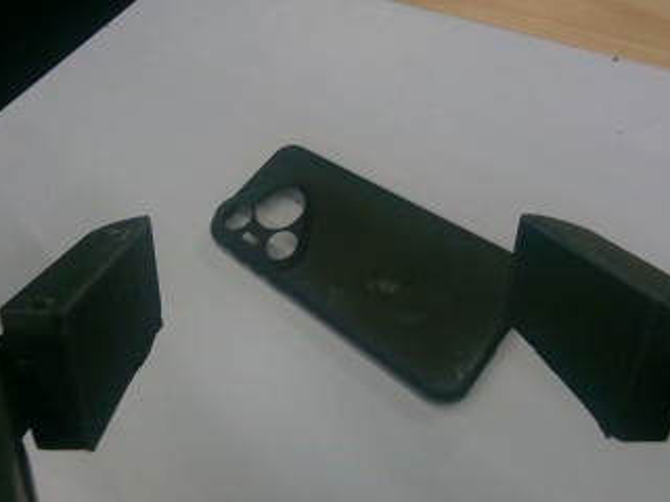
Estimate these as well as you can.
Q1. How far do you reckon point column 549, row 28 is from the phone case at pixel column 359, row 268 (centimeters)?
A1. 23.8 centimetres

Q2. The phone case at pixel column 359, row 268 — depth (centimeters)?
A2. 22.8 centimetres

Q3. Which one is closer to the lens, point column 616, row 268 or point column 241, row 143, in this image?
A3. point column 616, row 268

Q4. Given 12 centimetres, is point column 511, row 166 nearer the camera than that?
A4. no

Q5. Note to self: check how much farther point column 490, row 38 is from the camera than point column 377, row 318. I need it in centimeters.
A5. 9.3 centimetres

Q6. Compute the depth of point column 549, row 28 in camera coordinates. I need it in centimeters.
A6. 32.9 centimetres

Q7. Please compute the straight-line distance between point column 616, row 268 and point column 490, row 38. I need it in centimeters.
A7. 27.4 centimetres

Q8. How far apart, point to point, are point column 377, row 318 and point column 241, row 143 (centimeters)?
A8. 16.0 centimetres

